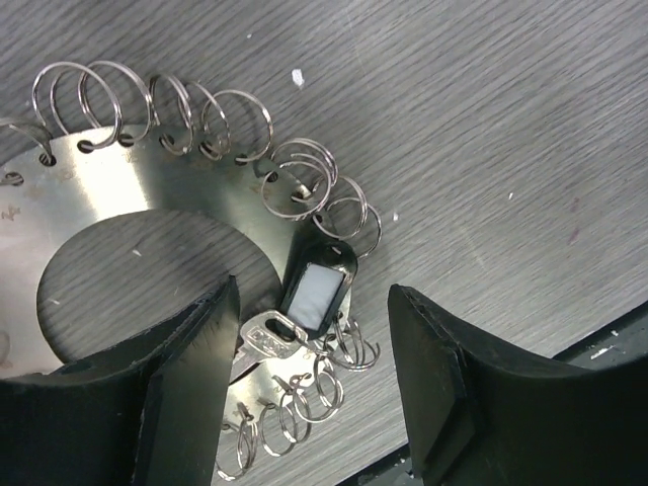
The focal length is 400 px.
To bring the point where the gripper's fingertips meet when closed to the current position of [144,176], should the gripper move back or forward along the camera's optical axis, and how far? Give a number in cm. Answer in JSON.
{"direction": "back", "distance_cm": 2.4}

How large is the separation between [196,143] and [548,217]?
0.471 feet

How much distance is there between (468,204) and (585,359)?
13.4cm

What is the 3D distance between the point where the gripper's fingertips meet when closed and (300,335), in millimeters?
22

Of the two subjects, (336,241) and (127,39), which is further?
(336,241)

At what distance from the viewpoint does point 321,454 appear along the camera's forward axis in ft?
0.68

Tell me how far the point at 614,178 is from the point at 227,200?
0.16 metres

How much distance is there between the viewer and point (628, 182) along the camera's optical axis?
169 millimetres

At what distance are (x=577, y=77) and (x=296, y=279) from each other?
0.415 ft

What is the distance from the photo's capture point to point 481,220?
162 mm

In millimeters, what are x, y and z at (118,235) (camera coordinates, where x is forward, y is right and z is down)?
(133, -69, -3)

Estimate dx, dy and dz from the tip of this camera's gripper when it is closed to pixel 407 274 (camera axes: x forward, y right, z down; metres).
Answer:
(0.017, 0.038, -0.006)

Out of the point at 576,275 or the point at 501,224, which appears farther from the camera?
the point at 576,275

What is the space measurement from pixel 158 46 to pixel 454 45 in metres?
0.09

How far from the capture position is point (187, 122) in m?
0.12

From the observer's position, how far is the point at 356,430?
0.670 feet

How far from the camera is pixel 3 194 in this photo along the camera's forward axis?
0.391ft

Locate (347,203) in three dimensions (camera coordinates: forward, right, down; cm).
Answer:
(14.6, 0.8, -1.5)

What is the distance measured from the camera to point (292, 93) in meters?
0.12

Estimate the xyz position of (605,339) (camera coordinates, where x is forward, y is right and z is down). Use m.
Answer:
(0.215, 0.154, 0.052)

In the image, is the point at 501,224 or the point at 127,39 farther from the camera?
the point at 501,224

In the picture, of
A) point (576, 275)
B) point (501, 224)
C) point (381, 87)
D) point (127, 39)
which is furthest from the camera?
point (576, 275)

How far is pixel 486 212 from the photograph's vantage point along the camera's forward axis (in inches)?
6.31

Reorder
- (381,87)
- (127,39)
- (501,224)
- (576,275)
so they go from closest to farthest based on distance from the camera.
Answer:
(127,39) → (381,87) → (501,224) → (576,275)

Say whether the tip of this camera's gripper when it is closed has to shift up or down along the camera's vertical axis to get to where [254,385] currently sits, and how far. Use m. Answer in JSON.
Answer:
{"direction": "down", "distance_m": 0.043}

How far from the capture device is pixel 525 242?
0.17 metres

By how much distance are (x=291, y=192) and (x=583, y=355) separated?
19.0 cm
